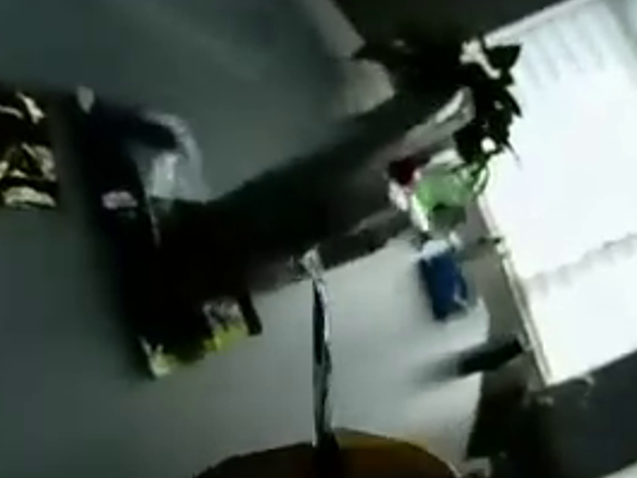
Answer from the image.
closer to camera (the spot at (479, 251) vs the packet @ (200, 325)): the packet @ (200, 325)
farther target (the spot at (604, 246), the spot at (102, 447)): the spot at (604, 246)
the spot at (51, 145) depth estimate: 22 cm
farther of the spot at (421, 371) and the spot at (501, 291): the spot at (501, 291)
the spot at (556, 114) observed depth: 233 cm
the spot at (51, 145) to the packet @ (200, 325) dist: 13 cm
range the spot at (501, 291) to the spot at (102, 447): 243 cm
